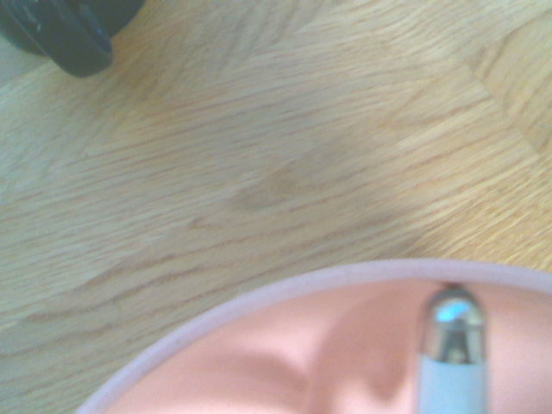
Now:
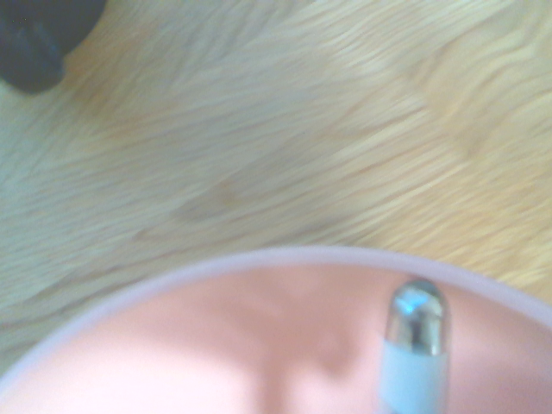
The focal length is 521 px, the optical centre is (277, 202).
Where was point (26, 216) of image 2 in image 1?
[73, 202]
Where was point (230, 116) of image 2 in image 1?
[286, 103]
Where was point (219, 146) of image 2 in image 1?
[275, 133]
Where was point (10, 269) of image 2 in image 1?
[57, 258]
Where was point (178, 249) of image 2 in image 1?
[235, 239]
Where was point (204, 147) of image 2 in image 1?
[260, 133]
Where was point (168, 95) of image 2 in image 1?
[221, 79]
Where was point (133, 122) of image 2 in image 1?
[184, 107]
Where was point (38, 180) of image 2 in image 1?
[85, 166]
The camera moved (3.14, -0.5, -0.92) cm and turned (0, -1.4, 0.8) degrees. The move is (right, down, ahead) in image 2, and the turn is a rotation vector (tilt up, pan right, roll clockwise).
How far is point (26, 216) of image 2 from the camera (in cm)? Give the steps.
Match in image 1: (73, 202)
Lens distortion: small
With the camera's turn undone = (73, 202) rotated by (0, 1.4, -0.8) degrees = (88, 205)
Disparity in x = 88 − 26 = 62 px
Pixels from centre = 88 − 277 = -189 px
Depth = (focal length × move right − pixels from centre × move ahead) ÷ disparity = (521 × 3.14 − (-189) × (-0.92)) ÷ 62 = (1635.94 − 173.88) ÷ 62 = 1462.06 ÷ 62 = 23.6 cm
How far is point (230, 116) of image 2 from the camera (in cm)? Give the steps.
Match in image 1: (286, 103)
Lens distortion: small
With the camera's turn undone = (286, 103) rotated by (0, 1.4, -0.8) degrees = (297, 103)
Disparity in x = 297 − 230 = 67 px
Pixels from centre = 297 − 277 = 20 px
Depth = (focal length × move right − pixels from centre × move ahead) ÷ disparity = (521 × 3.14 − 20 × (-0.92)) ÷ 67 = (1635.94 − (-18.4)) ÷ 67 = 1654.34 ÷ 67 = 24.7 cm
